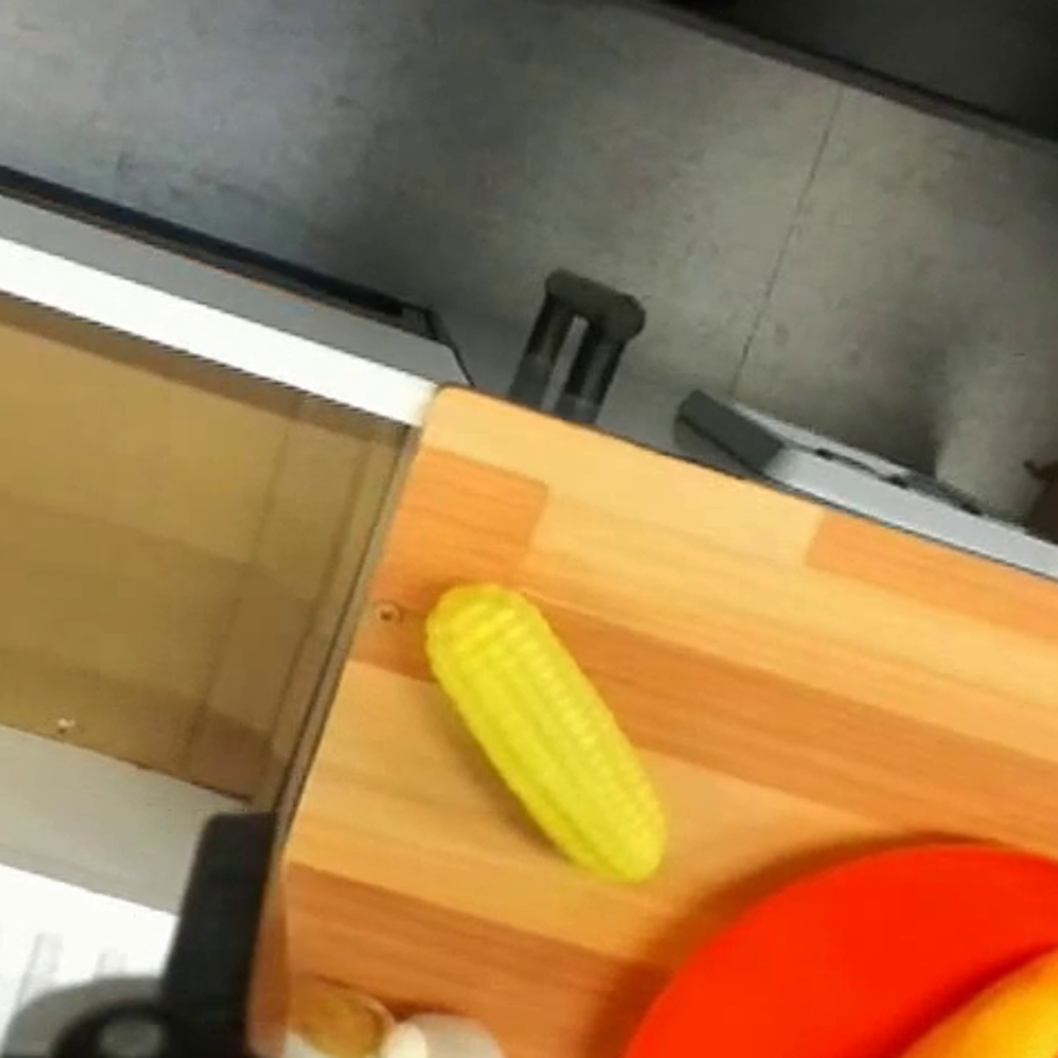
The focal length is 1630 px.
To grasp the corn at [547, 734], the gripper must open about 3.4 cm.
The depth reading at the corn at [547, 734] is 41.7 cm.
